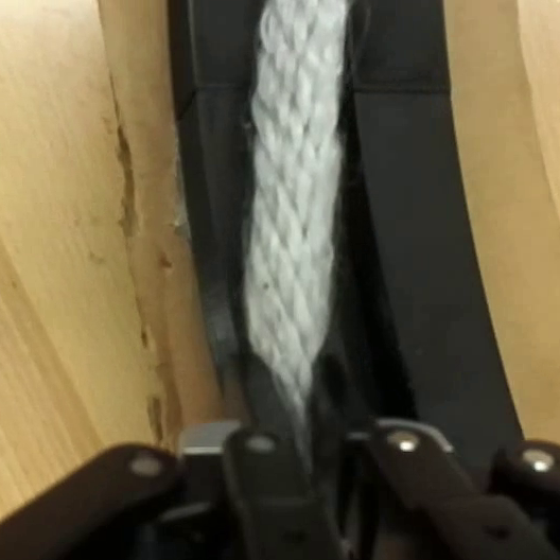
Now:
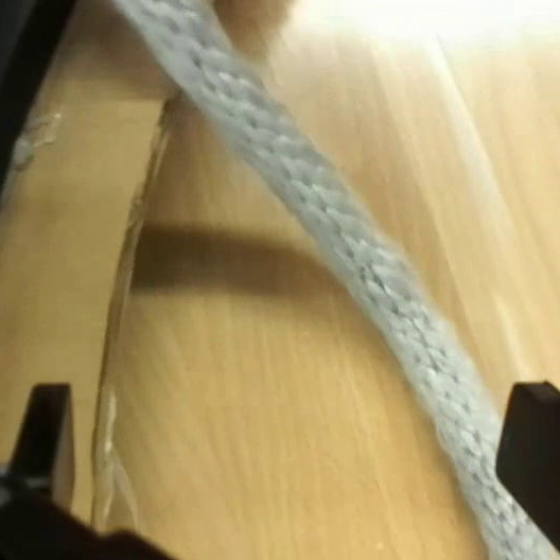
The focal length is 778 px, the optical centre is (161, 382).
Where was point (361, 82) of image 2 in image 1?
out of view
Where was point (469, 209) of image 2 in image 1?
out of view
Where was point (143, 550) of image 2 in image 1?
on the gripper
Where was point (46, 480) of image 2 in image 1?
on the gripper
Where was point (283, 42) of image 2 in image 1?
out of view
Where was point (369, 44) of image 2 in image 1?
out of view
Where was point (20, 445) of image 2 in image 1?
on the gripper
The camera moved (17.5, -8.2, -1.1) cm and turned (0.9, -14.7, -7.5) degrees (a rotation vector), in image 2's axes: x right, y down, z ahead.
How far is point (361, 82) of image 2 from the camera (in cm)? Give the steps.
Same point in image 1: out of view, so can't triangulate
Depth by eye ~ 26.2 cm
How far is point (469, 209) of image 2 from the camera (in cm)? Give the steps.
Same point in image 1: out of view, so can't triangulate
Depth by eye ~ 24.6 cm
